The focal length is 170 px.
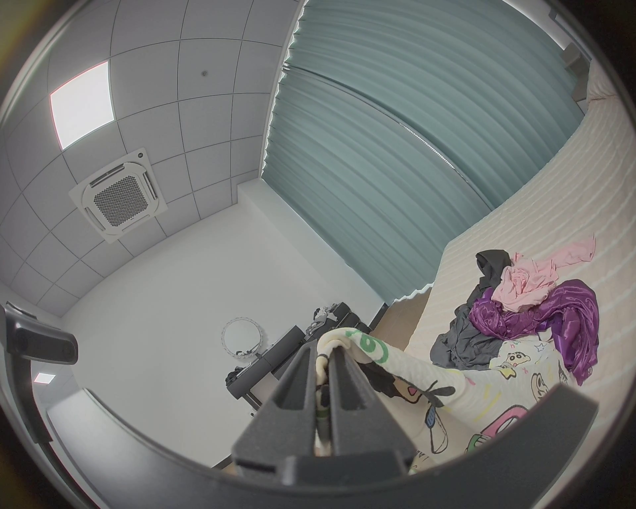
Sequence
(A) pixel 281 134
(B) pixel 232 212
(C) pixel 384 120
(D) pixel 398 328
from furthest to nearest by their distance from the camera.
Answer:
(B) pixel 232 212, (A) pixel 281 134, (D) pixel 398 328, (C) pixel 384 120

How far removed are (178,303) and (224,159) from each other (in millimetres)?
1971

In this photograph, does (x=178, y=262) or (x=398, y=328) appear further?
(x=178, y=262)

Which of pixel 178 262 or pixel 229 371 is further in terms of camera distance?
pixel 178 262

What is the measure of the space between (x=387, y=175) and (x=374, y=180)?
13.4cm

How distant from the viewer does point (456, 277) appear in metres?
0.718

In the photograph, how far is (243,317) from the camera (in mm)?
1974

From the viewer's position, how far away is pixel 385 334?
1717mm

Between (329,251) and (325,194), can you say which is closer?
(325,194)

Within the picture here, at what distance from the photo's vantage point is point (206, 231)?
2357 mm

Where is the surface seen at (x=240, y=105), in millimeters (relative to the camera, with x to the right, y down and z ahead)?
(-879, -1720, 1478)

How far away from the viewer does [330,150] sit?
5.416 ft

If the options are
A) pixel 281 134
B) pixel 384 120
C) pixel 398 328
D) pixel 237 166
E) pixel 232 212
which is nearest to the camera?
pixel 384 120

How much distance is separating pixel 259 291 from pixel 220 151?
1897 millimetres

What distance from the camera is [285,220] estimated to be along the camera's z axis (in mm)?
2423

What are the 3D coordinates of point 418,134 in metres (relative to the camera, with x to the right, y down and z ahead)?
(0.784, -0.934, 1.039)

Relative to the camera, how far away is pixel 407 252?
5.517 feet

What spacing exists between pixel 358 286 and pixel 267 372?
1.526 meters

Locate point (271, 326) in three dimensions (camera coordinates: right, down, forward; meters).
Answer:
(-0.584, 0.910, 2.037)

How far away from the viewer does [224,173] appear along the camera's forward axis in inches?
83.58

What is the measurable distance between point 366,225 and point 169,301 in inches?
103.74

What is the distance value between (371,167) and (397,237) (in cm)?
74.6

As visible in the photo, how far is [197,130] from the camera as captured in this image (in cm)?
136.4
